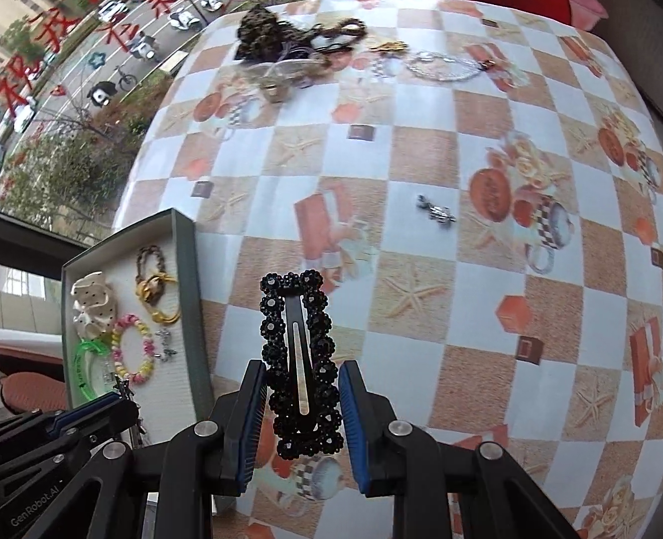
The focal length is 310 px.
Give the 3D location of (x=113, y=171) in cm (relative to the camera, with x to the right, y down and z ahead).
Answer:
(-180.1, -87.2, 202.9)

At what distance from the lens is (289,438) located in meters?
0.107

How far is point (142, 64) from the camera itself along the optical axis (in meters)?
2.306

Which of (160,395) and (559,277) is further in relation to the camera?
(160,395)

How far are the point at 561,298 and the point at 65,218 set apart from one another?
351.3 cm

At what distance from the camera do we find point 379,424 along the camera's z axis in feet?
0.254

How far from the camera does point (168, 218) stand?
277 millimetres

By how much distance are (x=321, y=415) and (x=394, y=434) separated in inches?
1.81

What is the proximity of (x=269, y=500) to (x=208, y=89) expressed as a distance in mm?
499

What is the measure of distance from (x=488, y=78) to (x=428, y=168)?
0.539 ft

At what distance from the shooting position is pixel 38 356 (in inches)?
17.13

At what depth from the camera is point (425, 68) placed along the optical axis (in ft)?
0.963

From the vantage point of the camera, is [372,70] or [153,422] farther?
[372,70]

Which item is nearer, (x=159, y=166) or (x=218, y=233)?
(x=218, y=233)

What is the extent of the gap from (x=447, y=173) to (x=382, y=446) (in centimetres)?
24.7

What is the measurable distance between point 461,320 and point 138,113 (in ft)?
9.592

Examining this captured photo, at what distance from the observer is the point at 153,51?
2.324 meters

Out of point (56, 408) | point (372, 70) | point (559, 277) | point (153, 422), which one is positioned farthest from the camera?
point (56, 408)

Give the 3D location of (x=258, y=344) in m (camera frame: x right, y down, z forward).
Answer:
(-0.062, 0.064, 0.255)

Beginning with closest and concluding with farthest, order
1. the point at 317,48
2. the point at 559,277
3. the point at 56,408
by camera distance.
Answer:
the point at 559,277 → the point at 317,48 → the point at 56,408

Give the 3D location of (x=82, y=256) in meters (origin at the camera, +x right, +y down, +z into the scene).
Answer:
(-0.304, -0.023, 0.289)

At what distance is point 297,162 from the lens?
292mm

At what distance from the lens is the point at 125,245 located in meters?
0.295
